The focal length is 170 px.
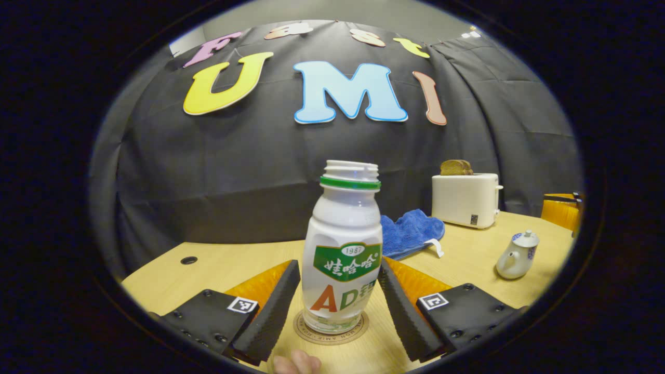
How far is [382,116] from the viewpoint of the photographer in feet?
1.42

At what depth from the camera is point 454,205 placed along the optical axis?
38.2 centimetres

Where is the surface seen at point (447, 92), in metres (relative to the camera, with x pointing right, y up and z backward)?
(0.526, 0.513, -0.494)

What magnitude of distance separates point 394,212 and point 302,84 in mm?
522

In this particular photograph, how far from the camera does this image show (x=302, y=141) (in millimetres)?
414

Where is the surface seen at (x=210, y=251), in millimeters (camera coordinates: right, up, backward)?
(-335, -191, -334)

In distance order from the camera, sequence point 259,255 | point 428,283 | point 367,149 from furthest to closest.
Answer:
point 367,149 > point 259,255 > point 428,283

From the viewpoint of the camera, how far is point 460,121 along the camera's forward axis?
1.664 ft

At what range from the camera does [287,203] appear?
0.42 meters

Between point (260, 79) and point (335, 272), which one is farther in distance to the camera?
point (260, 79)

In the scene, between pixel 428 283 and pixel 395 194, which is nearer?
pixel 428 283

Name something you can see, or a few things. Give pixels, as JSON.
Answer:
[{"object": "water bottle", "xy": [343, 254]}]

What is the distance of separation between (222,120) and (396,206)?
2.005 ft

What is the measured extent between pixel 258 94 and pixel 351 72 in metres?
0.31

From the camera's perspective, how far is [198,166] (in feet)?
1.25

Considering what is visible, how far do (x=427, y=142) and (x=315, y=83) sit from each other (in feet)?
1.39

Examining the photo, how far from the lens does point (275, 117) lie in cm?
39.9

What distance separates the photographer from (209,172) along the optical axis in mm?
388
